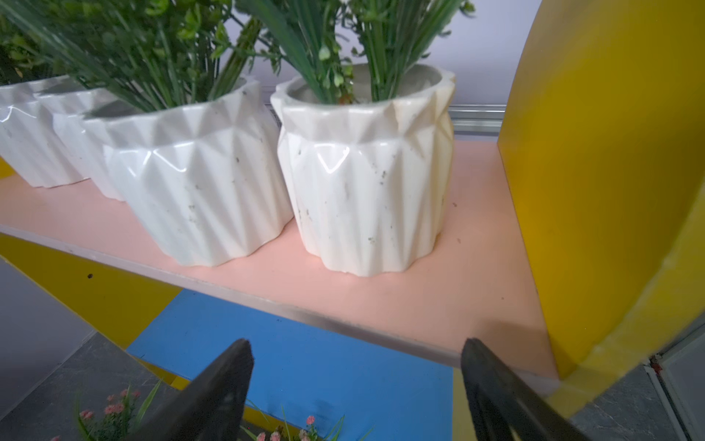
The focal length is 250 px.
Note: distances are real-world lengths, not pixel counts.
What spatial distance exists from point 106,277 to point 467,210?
481mm

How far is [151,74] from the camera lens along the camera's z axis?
113 millimetres

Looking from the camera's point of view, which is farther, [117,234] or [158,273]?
[117,234]

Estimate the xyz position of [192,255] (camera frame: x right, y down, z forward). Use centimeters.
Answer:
(-9.4, 2.3, 14.3)

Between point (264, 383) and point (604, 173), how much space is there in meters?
0.399

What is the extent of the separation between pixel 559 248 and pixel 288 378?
0.354 meters

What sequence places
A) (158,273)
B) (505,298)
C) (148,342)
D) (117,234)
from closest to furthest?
(505,298) → (158,273) → (117,234) → (148,342)

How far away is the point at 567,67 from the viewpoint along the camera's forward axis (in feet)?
0.375

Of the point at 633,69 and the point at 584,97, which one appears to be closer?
the point at 633,69

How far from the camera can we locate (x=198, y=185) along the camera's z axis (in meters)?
0.121

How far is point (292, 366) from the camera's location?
34.9 cm

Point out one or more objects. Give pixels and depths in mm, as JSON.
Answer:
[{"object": "yellow side panel", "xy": [610, 152], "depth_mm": 80}, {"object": "end pot", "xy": [366, 190], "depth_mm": 107}]

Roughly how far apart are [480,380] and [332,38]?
12.4 cm

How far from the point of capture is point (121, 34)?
0.100 meters

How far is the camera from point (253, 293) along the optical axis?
5.24 inches

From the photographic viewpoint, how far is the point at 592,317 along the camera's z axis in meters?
0.079

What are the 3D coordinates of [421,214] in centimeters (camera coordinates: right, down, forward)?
(3.3, 0.0, 12.1)

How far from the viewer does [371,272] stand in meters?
0.133
